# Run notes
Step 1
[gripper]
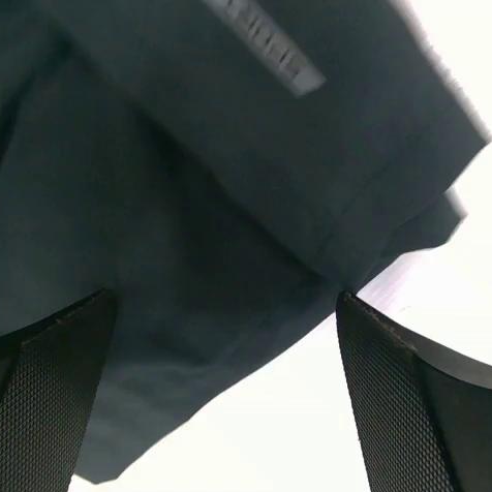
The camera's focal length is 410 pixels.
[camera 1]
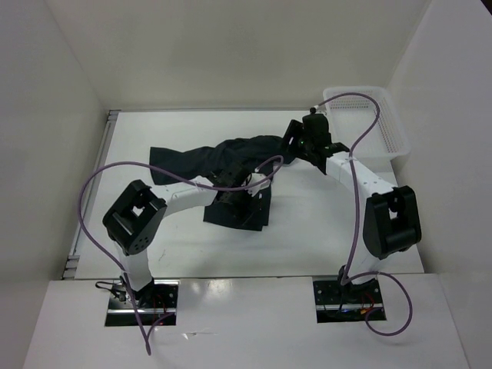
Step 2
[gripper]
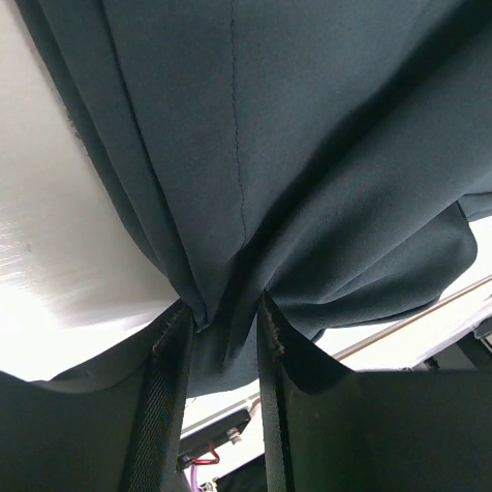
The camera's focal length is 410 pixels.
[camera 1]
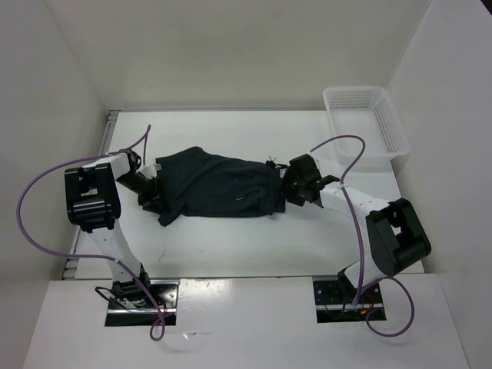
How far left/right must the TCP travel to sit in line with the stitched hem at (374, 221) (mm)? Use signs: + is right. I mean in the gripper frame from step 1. +53
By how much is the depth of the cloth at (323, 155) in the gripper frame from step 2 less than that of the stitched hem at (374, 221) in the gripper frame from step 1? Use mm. 31
